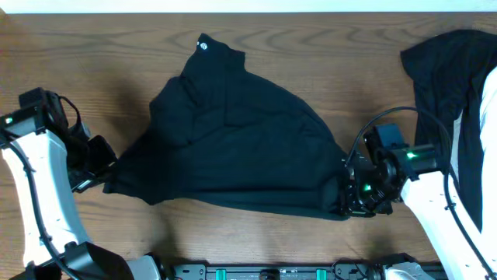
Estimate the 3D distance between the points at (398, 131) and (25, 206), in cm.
57.8
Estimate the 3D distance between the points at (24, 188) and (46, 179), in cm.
2.8
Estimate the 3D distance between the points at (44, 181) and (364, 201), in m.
0.531
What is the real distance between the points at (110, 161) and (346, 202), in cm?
44.9
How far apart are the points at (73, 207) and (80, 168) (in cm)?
16.4
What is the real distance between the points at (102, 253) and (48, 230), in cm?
6.6
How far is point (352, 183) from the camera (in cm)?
69.7
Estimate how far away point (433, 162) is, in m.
0.529
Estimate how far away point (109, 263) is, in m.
0.439
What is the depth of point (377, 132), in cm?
63.8
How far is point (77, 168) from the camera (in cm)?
61.0
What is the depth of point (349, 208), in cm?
66.8
